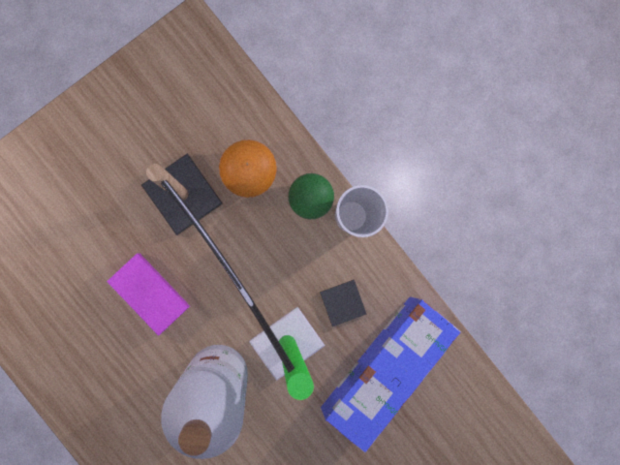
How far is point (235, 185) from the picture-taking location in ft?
2.684

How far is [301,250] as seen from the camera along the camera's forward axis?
2.903 ft

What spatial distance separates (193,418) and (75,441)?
1.213ft

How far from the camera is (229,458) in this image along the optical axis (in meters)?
0.863

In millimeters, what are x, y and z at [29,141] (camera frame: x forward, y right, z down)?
(858, -411, -133)

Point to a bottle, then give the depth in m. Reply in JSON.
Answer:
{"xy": [206, 403], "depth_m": 0.601}

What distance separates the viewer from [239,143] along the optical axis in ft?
2.698

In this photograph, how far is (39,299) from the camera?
850mm

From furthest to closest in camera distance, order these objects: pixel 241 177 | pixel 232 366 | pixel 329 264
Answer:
pixel 329 264
pixel 241 177
pixel 232 366

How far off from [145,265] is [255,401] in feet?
0.835

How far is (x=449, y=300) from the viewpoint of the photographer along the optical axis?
158.5cm

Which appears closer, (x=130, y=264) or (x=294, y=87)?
(x=130, y=264)

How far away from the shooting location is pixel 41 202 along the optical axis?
856mm

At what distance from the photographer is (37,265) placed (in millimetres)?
852

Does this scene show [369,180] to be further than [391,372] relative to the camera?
Yes

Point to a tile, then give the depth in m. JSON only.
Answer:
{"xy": [343, 302], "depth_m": 0.878}

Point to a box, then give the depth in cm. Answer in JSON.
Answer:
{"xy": [388, 372], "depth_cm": 81.6}

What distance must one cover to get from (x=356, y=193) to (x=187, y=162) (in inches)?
9.82

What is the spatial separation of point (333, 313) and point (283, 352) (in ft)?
0.837

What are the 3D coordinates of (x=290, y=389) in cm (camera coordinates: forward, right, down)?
(57.7, -1.9, 15.3)
